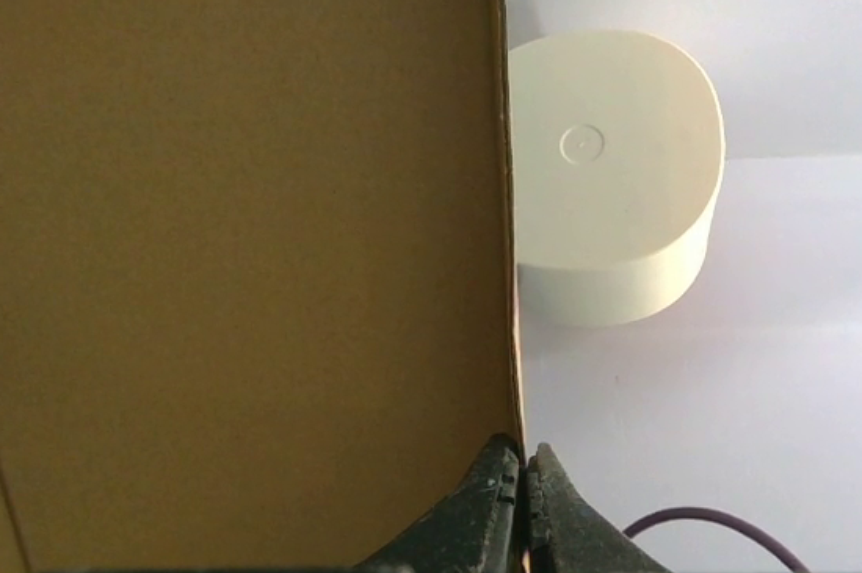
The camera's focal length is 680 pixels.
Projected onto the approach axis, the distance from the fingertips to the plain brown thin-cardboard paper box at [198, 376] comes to 3 centimeters.
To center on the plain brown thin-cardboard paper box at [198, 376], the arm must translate left.
